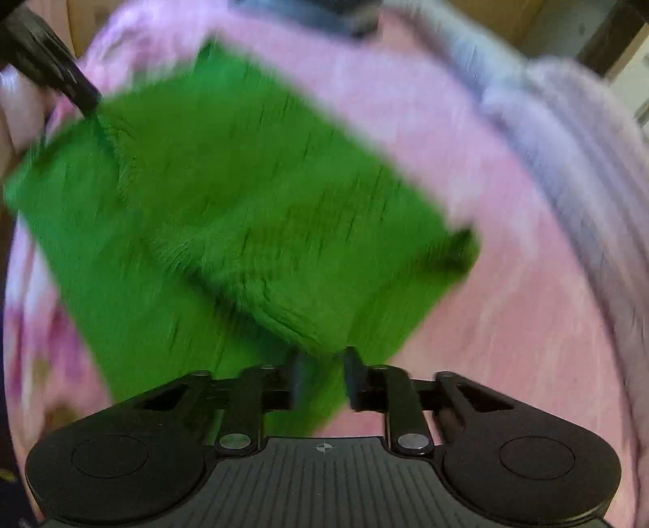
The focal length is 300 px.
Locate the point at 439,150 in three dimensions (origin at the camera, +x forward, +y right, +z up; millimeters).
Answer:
(361, 152, 175)

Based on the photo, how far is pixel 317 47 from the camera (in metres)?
0.406

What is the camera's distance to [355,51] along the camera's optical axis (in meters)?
0.449

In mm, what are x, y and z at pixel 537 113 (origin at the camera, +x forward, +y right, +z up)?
(402, 398, 315)

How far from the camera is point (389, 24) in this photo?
63.9cm

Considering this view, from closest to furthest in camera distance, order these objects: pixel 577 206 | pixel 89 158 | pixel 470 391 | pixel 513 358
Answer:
pixel 470 391, pixel 89 158, pixel 513 358, pixel 577 206

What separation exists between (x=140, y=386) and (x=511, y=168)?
22.27 inches

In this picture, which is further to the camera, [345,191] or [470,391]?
[345,191]

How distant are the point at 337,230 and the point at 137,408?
17.7 centimetres

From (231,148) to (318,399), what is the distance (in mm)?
210

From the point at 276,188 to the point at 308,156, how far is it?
5.1cm

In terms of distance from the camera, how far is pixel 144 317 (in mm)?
149

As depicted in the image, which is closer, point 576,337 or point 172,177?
point 172,177

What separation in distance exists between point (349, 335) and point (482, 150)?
40.6cm

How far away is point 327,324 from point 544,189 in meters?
0.514

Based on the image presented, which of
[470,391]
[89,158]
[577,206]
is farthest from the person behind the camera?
[577,206]

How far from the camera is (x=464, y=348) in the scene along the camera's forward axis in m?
0.232

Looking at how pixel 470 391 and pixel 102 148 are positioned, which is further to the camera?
pixel 102 148

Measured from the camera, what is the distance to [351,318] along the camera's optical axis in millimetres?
192

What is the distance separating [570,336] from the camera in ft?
0.974

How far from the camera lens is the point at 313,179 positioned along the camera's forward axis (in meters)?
0.230

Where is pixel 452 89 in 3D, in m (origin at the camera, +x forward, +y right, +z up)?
(0.508, 0.267, 0.407)

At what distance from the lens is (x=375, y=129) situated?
33.1 centimetres
